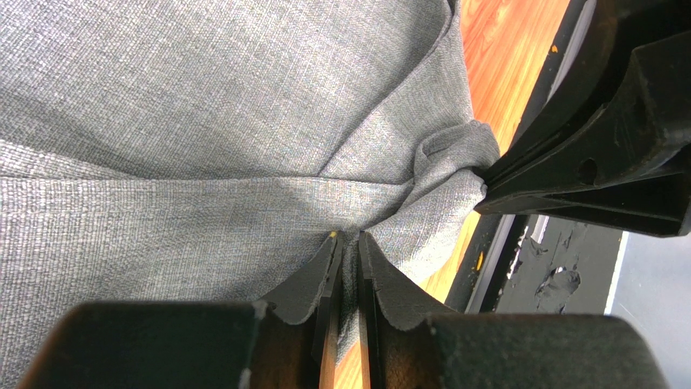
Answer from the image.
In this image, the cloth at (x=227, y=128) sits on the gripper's left.
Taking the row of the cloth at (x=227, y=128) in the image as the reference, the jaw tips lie below it.
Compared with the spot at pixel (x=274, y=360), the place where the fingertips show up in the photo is higher.
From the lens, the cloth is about 137 millimetres away.
